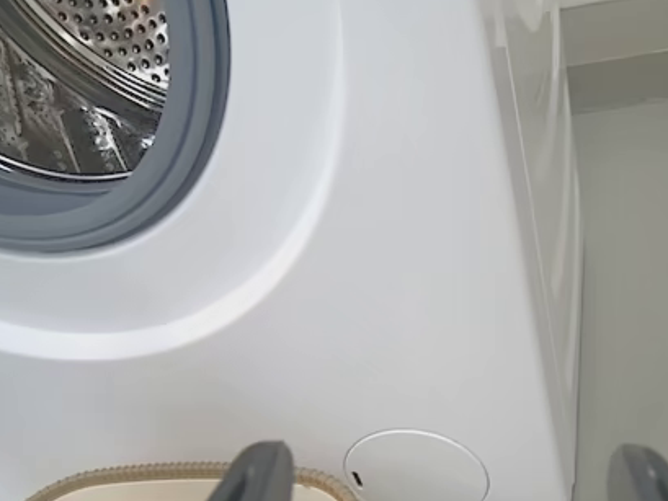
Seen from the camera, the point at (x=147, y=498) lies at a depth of 60.9cm.
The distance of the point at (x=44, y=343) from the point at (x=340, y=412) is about 21.9cm.
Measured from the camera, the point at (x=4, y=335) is 61.1cm away.
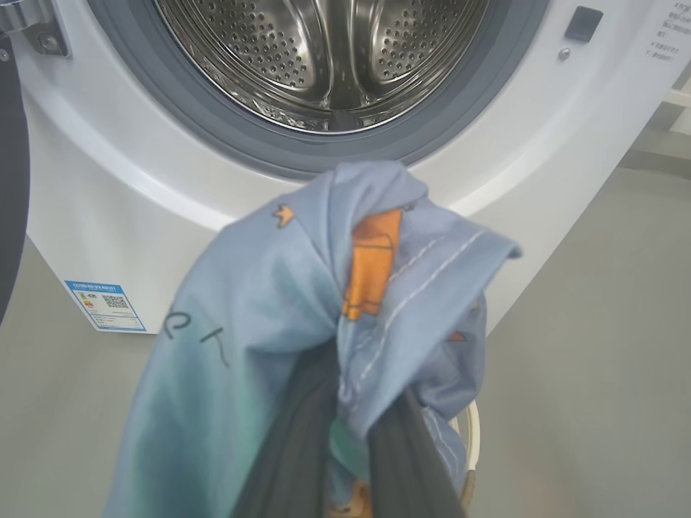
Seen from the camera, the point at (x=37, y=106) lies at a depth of 28.9cm.
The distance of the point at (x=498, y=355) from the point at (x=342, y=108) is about 47.4cm.
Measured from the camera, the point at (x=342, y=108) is 35.2cm away.
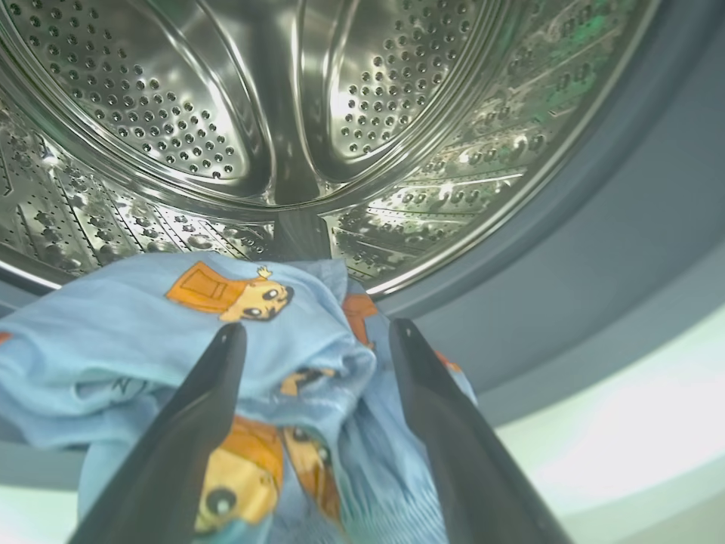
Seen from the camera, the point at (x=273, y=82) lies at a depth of 35.7cm.
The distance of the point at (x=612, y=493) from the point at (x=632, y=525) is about 1.5cm.
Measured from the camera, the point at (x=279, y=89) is 36.1cm away.
